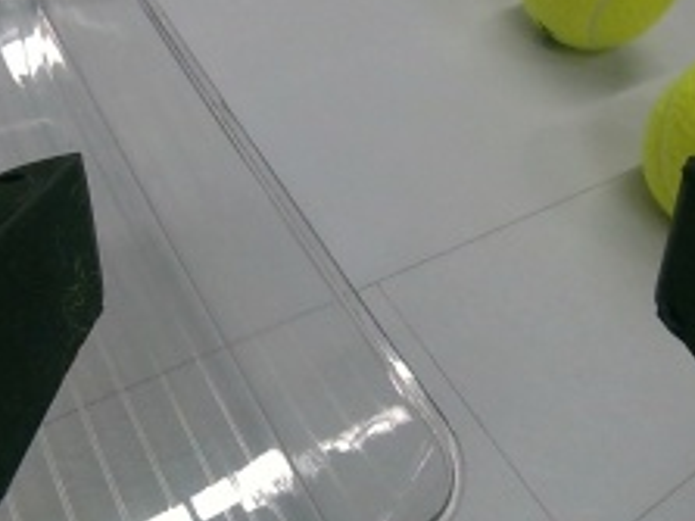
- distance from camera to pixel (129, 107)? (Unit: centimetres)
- About 23.4 cm.
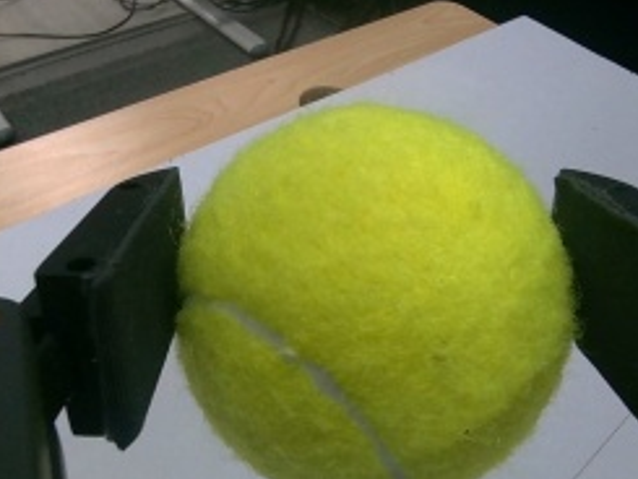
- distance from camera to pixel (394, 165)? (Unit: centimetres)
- About 8.9 cm.
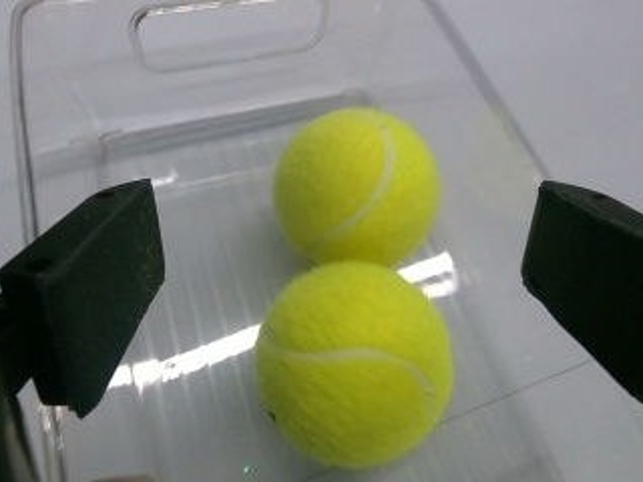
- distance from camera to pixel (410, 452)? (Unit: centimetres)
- About 17.4 cm.
